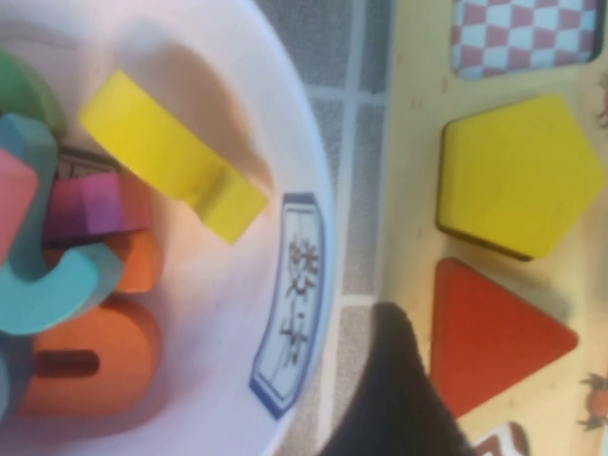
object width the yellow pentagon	4 centimeters
